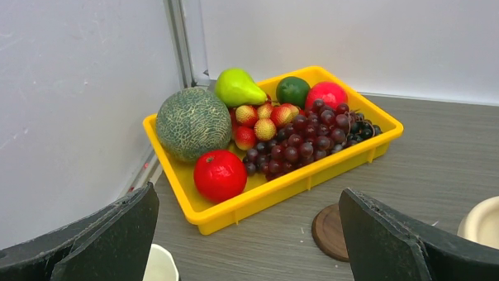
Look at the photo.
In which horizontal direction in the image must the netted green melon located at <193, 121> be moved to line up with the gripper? Right.
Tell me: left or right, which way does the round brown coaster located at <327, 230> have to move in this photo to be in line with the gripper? Left.
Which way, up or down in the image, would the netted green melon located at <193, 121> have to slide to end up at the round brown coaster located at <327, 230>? Down.
